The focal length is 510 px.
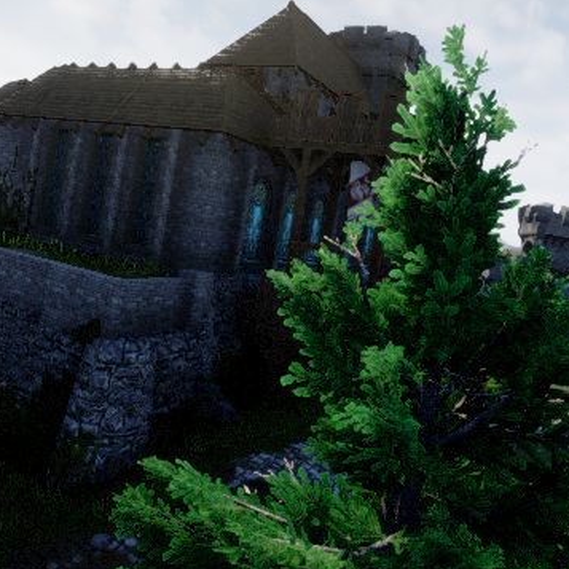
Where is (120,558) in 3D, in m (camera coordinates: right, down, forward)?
(-3.91, 6.65, 13.78)

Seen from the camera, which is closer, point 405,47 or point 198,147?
point 198,147

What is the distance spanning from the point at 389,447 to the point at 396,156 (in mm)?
17374

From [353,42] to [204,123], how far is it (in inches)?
1082

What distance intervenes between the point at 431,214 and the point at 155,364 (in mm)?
15946

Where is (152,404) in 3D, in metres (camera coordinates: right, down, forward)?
(-4.24, 3.85, 17.96)

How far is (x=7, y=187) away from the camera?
93.3 feet

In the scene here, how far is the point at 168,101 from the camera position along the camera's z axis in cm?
2303

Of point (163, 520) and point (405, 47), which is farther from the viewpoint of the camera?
point (405, 47)

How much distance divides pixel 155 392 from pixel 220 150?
983 cm

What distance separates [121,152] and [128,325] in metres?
9.24

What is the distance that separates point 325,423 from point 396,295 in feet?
5.51

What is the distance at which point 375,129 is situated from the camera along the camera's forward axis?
19.5 meters

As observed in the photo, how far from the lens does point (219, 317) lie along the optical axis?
72.3ft

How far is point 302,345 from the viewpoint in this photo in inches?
844

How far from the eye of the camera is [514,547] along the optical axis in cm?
352

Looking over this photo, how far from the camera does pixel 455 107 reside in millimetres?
3380

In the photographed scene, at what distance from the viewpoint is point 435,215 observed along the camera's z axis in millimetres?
3314

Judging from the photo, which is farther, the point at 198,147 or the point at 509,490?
the point at 198,147

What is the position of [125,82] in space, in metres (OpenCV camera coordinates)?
(-7.64, -9.98, 25.33)

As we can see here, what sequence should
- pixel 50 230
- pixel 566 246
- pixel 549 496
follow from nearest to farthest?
pixel 549 496, pixel 50 230, pixel 566 246

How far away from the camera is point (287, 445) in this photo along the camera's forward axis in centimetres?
1783

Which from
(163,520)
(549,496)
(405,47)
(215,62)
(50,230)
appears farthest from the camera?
(405,47)
